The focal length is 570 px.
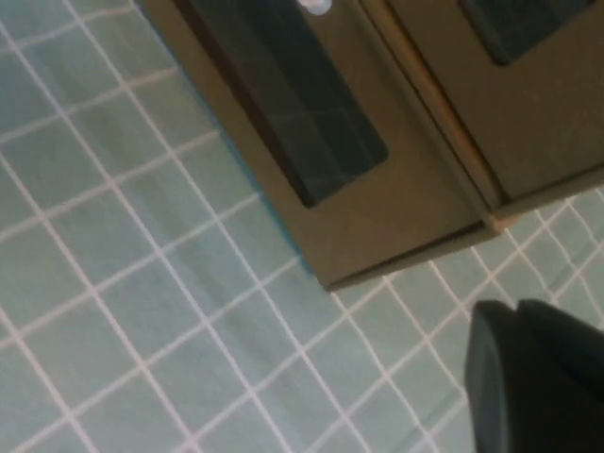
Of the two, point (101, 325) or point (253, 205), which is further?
point (253, 205)

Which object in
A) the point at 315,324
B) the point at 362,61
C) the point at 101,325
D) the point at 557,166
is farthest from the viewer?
the point at 315,324

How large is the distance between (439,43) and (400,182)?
6.5 centimetres

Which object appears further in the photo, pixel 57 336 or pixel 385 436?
pixel 385 436

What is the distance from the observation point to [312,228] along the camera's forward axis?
0.328 metres

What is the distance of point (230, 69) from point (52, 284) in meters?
0.150

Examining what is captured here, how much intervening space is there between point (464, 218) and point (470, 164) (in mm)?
26

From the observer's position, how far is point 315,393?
1.095 ft

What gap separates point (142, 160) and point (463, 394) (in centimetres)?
25.4

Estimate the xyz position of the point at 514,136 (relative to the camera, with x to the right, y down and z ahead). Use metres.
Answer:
(0.083, -0.036, 0.215)

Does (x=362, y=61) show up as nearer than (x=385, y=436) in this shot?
Yes

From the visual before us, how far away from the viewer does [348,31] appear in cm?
24.3

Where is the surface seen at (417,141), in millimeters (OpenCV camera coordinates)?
(52, -39, 242)

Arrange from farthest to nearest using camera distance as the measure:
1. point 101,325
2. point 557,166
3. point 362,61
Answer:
point 101,325, point 362,61, point 557,166

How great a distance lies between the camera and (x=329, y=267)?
1.098 feet

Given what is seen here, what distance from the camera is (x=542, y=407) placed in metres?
0.071

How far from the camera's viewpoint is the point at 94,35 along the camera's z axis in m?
0.339

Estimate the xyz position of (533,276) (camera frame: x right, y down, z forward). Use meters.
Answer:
(0.182, 0.034, 0.438)

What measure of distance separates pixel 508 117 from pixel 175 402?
0.210 metres

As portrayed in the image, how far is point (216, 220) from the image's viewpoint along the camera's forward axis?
1.103 feet

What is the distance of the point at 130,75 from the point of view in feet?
1.117

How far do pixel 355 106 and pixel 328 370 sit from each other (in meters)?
0.162

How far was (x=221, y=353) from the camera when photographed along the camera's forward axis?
31.5cm
